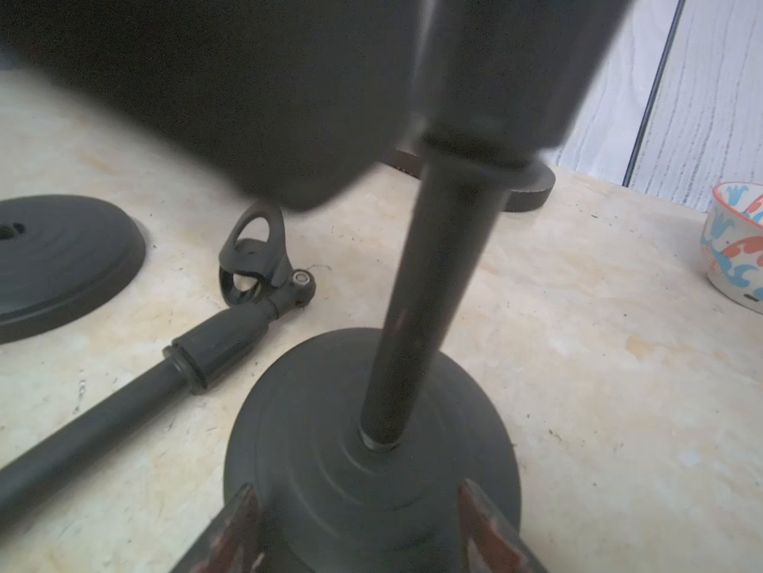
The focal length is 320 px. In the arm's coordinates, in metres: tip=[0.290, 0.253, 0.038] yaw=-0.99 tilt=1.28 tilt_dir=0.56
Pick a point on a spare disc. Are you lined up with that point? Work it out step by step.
Spare disc: pixel (15, 268)
Where the gripper would land, going straight down: (357, 503)
Error right in the picture: about -0.173 m
Error up in the picture: about 0.091 m
Picture right, in the arm's axes = (cos(yaw), sin(yaw)) = (cos(-0.99), sin(-0.99)) = (0.549, -0.836)
Picture up, in the arm's axes = (-sin(yaw), cos(yaw)) = (0.836, 0.549)
Move = error right * picture right + error up * picture up = -0.173 * (0.549, -0.836) + 0.091 * (0.836, 0.549) = (-0.019, 0.195) m
Target = tip + move = (0.290, 0.253) + (-0.019, 0.195) = (0.271, 0.448) m
Length of the move = sqrt((-0.019)^2 + 0.195^2) = 0.196 m
Lined up (within 0.02 m)? 0.196 >= 0.02, so no
